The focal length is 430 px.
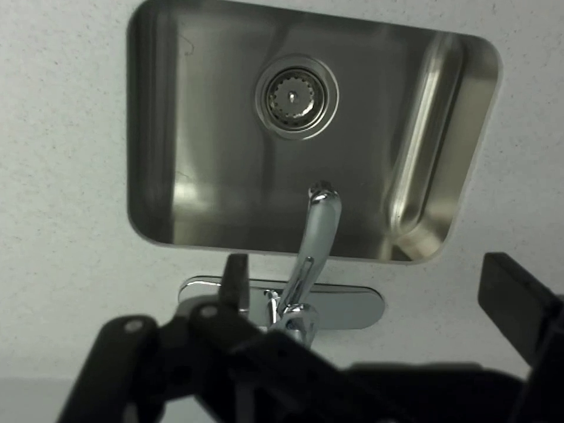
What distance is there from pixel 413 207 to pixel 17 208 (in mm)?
512

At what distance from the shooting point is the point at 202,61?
22.39 inches

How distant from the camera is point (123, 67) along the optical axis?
0.420 meters

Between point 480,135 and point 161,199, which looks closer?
point 480,135

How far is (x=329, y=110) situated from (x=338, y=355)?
33.9cm

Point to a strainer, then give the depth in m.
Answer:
(292, 97), 0.607 m

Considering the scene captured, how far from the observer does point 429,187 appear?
61.7cm

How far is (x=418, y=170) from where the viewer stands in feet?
2.051

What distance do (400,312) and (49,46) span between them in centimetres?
49.8

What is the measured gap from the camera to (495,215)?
20.28 inches

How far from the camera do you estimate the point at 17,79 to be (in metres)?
0.415

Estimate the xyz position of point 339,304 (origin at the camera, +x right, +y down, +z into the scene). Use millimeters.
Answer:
(72, 116, 538)

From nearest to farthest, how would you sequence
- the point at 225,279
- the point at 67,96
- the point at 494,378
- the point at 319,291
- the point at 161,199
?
the point at 494,378 → the point at 225,279 → the point at 67,96 → the point at 319,291 → the point at 161,199

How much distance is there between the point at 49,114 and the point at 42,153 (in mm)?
42

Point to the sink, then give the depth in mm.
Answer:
(222,118), 601 mm

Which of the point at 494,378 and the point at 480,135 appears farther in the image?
the point at 480,135

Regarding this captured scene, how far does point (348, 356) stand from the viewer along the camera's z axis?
584 millimetres

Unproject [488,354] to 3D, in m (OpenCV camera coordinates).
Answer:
(0.289, 0.200, 0.605)

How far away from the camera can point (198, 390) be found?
0.116 m
